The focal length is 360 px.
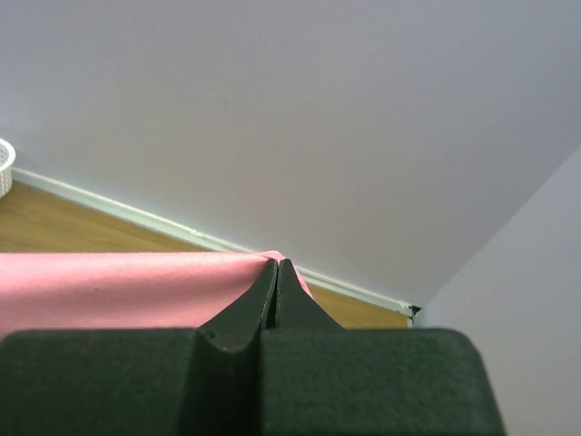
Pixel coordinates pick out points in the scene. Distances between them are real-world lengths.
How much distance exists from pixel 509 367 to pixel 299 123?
501 millimetres

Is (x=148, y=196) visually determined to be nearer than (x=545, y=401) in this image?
No

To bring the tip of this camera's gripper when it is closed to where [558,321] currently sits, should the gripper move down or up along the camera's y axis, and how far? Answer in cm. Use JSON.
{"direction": "down", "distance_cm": 11.4}

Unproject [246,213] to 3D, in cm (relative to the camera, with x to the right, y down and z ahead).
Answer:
(-9.8, -1.6, 77.0)

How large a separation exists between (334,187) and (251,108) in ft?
0.689

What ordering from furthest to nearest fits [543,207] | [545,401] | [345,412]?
[543,207] > [545,401] > [345,412]

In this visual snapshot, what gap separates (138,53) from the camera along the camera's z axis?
1.944ft

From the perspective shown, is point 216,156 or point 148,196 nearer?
point 216,156

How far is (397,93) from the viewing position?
546 mm

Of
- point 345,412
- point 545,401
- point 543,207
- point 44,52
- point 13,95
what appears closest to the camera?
point 345,412

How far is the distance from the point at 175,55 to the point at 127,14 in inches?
3.56

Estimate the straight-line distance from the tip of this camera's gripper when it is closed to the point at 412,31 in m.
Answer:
0.471

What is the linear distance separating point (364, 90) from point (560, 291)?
0.398 meters

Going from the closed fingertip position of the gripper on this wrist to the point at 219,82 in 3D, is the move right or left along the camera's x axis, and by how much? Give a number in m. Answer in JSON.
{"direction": "left", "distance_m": 0.117}

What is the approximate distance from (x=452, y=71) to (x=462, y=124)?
0.087 m

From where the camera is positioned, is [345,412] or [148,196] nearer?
[345,412]

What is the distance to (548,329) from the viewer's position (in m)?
0.482

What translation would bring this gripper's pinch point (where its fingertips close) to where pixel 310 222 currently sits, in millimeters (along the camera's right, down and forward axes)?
(44, -14, 603)

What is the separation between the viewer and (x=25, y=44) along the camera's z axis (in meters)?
0.624

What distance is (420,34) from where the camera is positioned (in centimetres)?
48.9

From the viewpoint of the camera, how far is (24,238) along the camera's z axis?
694 millimetres

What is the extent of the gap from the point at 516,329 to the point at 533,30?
16.46 inches

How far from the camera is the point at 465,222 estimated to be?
2.201ft

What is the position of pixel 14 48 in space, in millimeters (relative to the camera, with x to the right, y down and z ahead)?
(-496, -307, 635)

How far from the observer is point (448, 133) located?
22.43 inches

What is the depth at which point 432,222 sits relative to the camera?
0.688 metres

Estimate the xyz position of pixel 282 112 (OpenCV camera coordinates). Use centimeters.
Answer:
(-1.6, -18.3, 60.7)
